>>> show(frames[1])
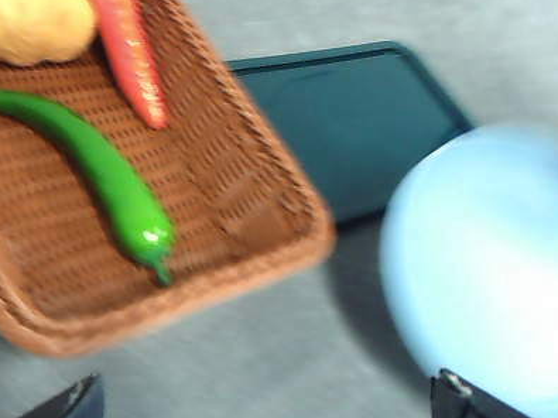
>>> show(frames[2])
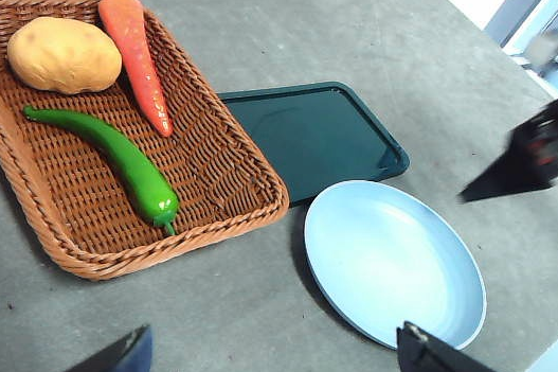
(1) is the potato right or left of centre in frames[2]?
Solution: Left.
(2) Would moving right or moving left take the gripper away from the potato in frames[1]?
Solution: Right.
